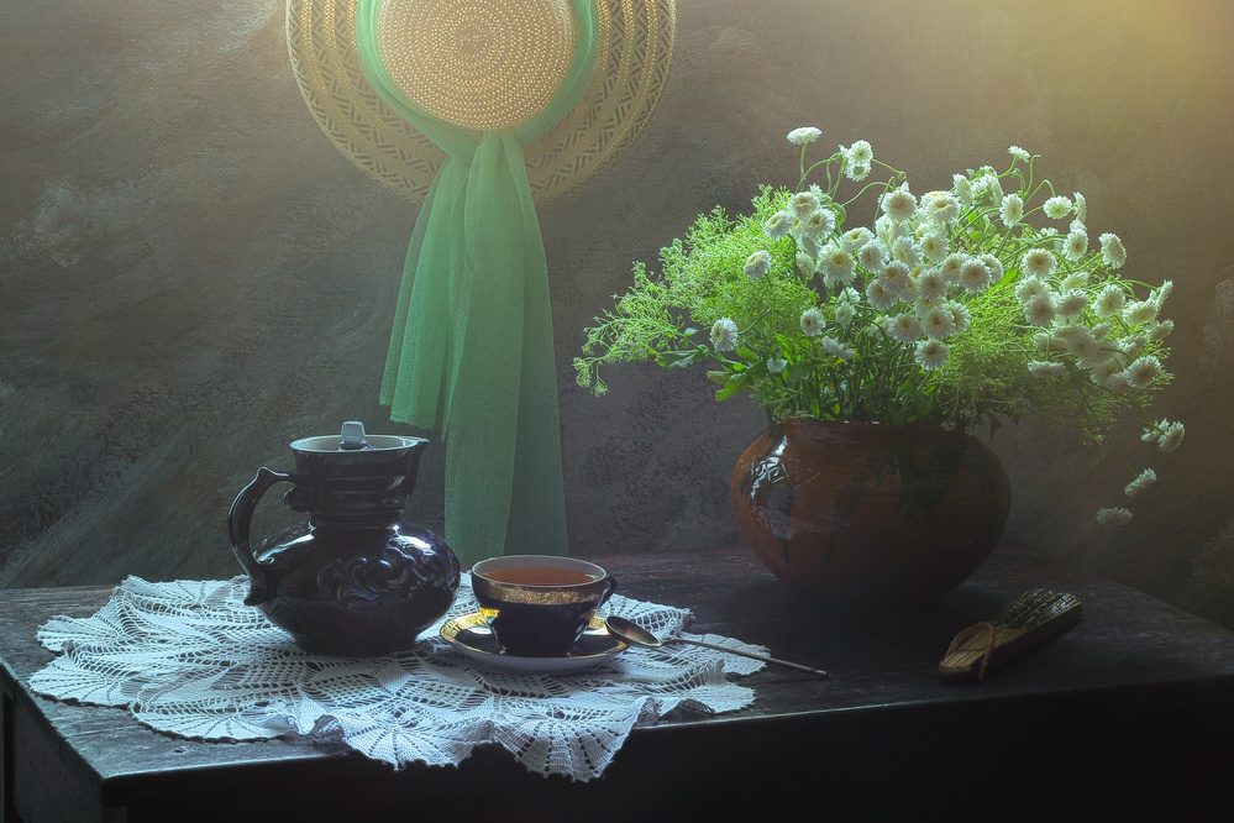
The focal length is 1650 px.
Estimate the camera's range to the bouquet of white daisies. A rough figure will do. 4 feet
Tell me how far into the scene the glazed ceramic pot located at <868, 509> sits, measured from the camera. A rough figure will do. 4 feet
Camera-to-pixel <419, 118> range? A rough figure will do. 6 feet
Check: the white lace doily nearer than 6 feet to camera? yes
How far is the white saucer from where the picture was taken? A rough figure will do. 4 feet
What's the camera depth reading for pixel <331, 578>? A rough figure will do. 4 feet
